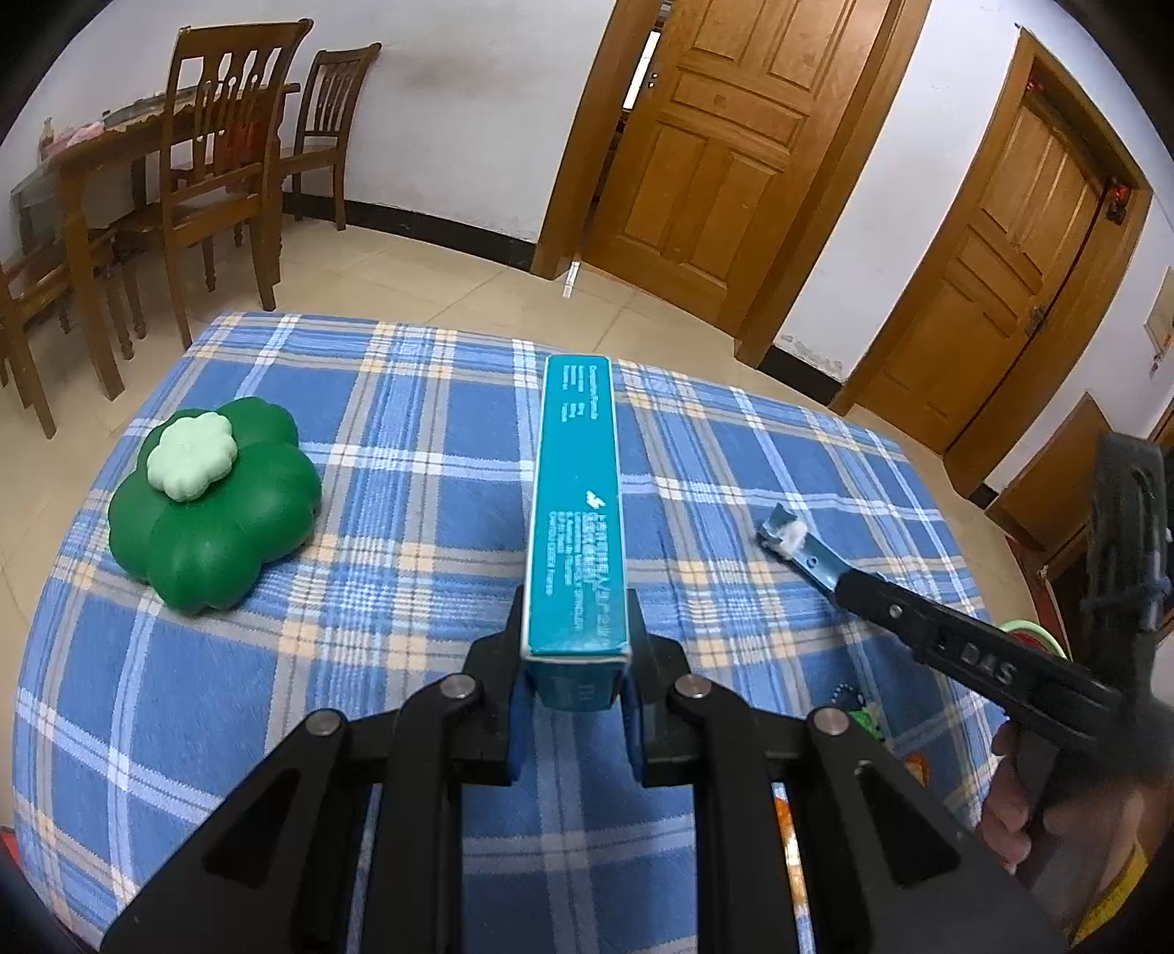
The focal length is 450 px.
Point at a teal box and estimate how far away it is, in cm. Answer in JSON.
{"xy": [577, 650], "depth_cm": 7.5}
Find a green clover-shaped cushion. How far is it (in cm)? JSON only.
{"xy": [202, 551], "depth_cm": 10.5}
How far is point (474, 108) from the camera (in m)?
1.233
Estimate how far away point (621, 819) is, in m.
0.113
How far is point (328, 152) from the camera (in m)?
1.250
